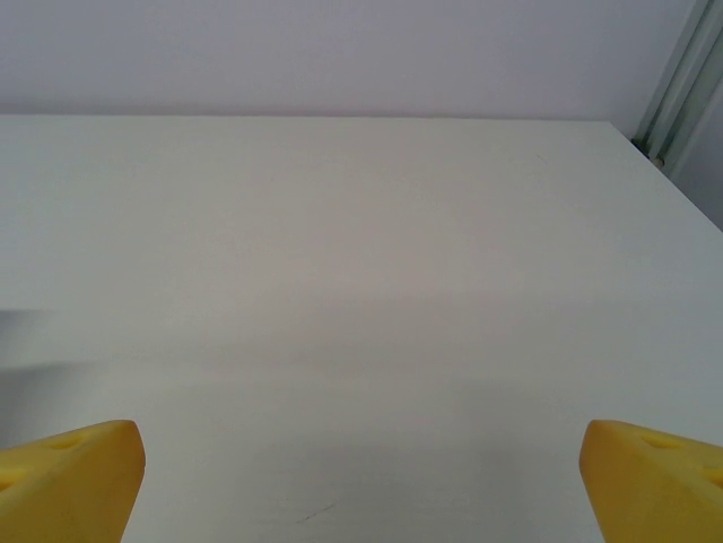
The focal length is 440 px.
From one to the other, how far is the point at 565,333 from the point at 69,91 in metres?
0.51

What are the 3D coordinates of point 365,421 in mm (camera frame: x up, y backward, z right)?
(-71, -208, 1)

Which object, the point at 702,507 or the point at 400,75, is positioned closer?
the point at 702,507

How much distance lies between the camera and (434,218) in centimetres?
32.9

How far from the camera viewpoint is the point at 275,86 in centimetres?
44.7

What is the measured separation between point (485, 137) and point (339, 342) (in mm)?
284

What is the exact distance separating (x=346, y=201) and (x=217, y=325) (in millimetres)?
144

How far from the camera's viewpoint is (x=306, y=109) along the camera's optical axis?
0.46 meters

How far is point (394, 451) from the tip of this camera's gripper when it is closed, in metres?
0.11

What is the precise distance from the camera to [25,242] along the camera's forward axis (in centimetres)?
30.0

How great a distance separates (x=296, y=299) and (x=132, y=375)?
0.10m

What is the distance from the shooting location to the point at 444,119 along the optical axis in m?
0.46

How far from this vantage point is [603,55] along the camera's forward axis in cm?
42.3

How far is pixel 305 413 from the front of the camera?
211 millimetres

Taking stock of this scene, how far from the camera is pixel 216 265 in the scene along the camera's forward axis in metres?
0.29

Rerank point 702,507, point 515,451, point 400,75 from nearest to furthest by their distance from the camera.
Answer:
point 702,507
point 515,451
point 400,75

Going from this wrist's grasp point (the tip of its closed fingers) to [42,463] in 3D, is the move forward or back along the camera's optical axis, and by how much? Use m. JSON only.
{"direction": "back", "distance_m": 0.023}

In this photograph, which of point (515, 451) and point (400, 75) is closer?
point (515, 451)

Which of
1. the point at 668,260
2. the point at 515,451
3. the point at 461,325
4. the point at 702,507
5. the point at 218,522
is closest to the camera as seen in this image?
the point at 702,507

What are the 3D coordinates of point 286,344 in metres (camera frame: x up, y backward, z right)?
(-0.040, -0.241, -0.042)

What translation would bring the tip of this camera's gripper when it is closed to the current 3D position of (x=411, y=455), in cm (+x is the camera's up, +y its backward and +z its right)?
(-4.7, -10.3, 2.0)

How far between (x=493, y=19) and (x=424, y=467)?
0.39 metres

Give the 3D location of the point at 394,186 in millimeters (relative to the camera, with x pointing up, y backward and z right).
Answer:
(69, -362, 25)

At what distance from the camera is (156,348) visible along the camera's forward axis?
23.7 centimetres

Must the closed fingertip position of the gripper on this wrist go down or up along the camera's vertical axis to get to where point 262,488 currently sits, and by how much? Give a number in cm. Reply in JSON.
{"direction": "down", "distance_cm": 5.6}

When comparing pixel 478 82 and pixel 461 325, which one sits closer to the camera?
pixel 461 325

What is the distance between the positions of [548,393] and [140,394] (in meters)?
0.20
